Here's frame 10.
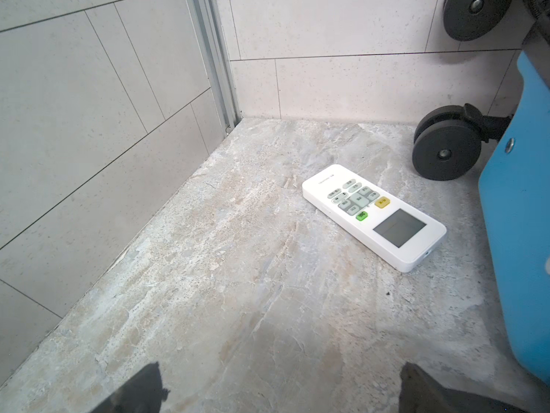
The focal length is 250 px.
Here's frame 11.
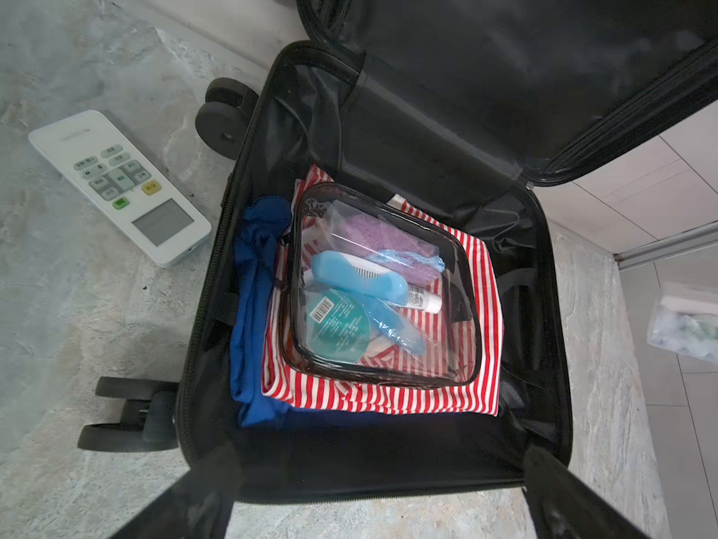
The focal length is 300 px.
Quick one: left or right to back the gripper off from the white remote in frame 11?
right
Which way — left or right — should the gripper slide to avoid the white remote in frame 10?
left
